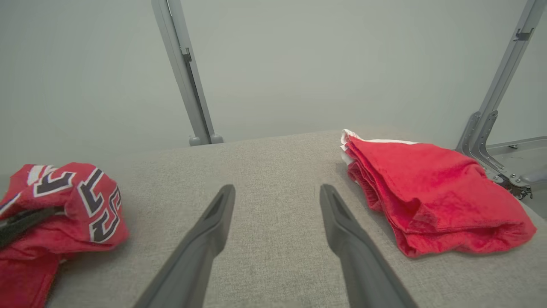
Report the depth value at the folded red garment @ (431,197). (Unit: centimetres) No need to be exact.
The camera is 19 cm from the folded red garment @ (431,197).
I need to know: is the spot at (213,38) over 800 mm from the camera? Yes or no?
no
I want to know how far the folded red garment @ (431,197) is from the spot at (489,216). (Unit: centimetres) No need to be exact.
Straight line: 5 cm.
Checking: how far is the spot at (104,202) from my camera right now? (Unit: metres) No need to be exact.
That's 0.18 m.
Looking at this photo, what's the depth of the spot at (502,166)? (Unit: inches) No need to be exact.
It's 30 in away.
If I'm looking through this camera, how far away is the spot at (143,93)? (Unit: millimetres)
The camera is 625 mm from the spot at (143,93).
